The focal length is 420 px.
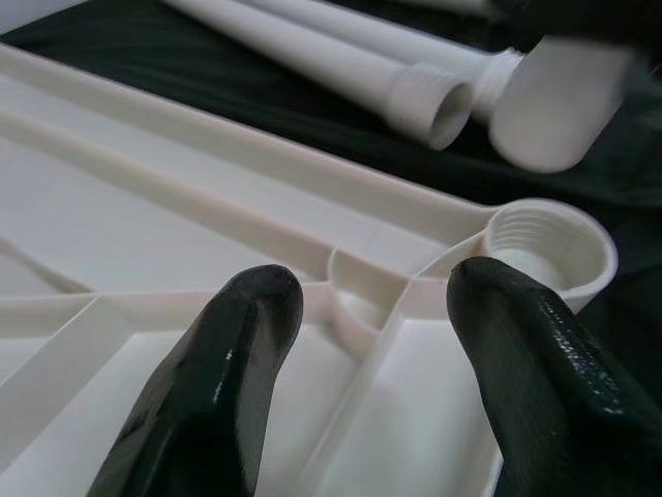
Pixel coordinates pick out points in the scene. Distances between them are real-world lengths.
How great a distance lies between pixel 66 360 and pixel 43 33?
0.345m

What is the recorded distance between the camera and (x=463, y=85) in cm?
23.4

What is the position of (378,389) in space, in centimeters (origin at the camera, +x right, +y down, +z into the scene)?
(1.3, 4.4, 13.1)

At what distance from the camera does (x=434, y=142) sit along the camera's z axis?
0.234 metres

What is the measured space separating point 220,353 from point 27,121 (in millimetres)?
267

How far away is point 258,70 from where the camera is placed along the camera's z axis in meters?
0.296

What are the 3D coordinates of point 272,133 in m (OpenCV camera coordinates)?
(-0.037, -0.069, 0.244)

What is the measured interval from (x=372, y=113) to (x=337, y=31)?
84 mm

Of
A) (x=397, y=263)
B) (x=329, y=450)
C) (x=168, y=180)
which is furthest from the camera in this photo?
(x=168, y=180)

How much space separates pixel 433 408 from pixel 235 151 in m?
0.153

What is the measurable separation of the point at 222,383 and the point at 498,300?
0.051m

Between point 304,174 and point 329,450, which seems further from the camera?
point 304,174

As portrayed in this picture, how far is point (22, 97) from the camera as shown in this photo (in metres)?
0.261

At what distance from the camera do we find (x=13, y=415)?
0.142m

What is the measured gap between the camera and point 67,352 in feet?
0.508

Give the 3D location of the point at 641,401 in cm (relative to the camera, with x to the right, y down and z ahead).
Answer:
(4.1, 2.0, 5.5)

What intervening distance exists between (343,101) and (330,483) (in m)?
0.218

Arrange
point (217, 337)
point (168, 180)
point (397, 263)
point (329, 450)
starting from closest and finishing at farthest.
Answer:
point (217, 337)
point (329, 450)
point (397, 263)
point (168, 180)

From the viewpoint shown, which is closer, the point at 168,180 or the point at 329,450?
the point at 329,450

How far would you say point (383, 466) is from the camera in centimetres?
11.6

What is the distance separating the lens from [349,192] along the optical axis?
190mm

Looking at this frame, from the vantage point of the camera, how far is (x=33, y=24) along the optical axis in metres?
0.374

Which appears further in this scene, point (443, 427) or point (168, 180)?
point (168, 180)
